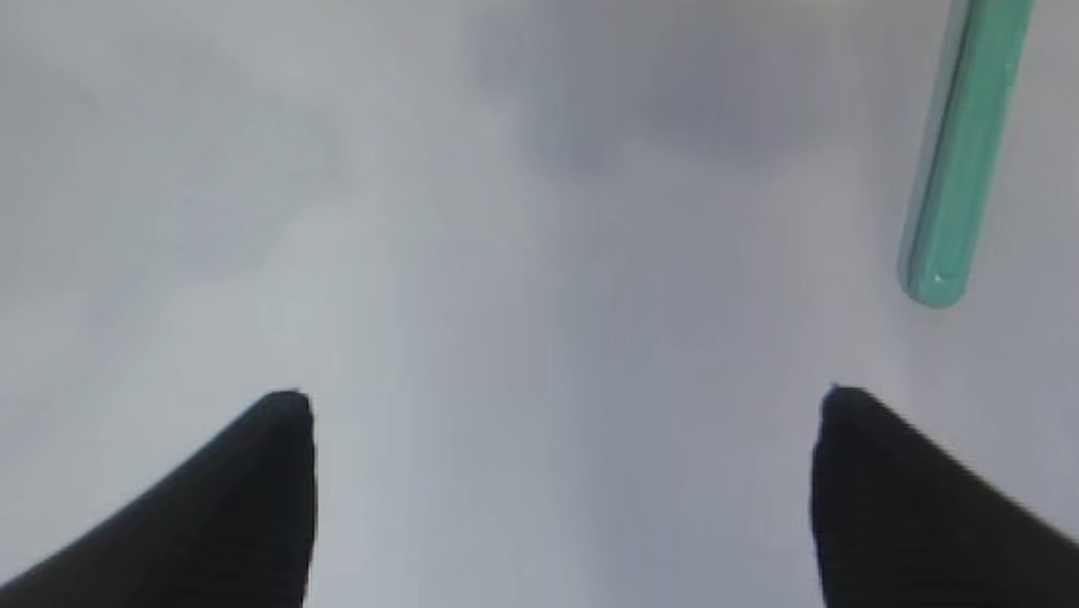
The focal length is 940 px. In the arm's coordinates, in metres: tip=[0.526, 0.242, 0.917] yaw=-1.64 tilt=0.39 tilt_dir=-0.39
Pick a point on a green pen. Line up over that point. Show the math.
Green pen: pixel (978, 110)
Where the gripper would land: (493, 335)
Error right in the image: about 0.137 m
Error up in the image: about 0.065 m
Image right, in the arm's axes = (cos(yaw), sin(yaw)) = (cos(-1.64), sin(-1.64)) = (-0.069, -0.998)
Image up, in the arm's axes = (-sin(yaw), cos(yaw)) = (0.998, -0.069)
Move = error right * image right + error up * image up = 0.137 * (-0.069, -0.998) + 0.065 * (0.998, -0.069) = (0.055, -0.141) m
Goal = tip + move = (0.526, 0.242) + (0.055, -0.141) = (0.581, 0.101) m
Length of the move = sqrt(0.055^2 + (-0.141)^2) = 0.151 m
Lined up to begin with (within 0.02 m)? 0.151 >= 0.02, so no
